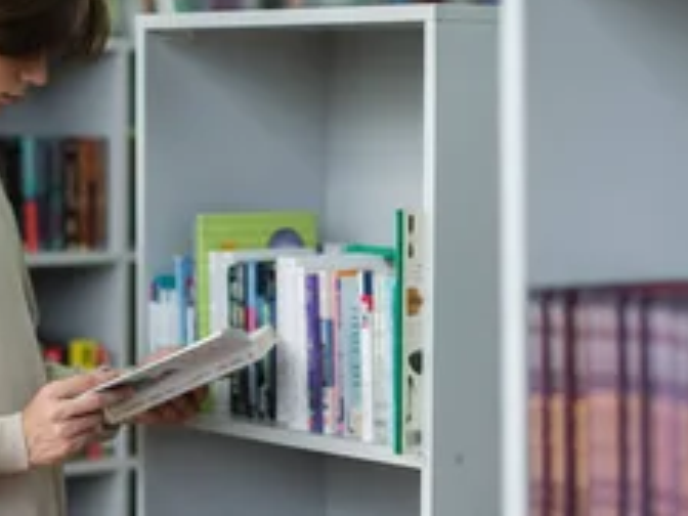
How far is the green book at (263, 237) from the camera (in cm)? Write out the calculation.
Edge pixels: (203, 212), (203, 335)
Physical size ≈ 16.4 cm
Size in the image = 335 - 212 = 123 px
Focal length ≈ 2360 px
Depth = focal length · physical size / size in the image = 2360 · 16.4 / 123 = 314.7 cm
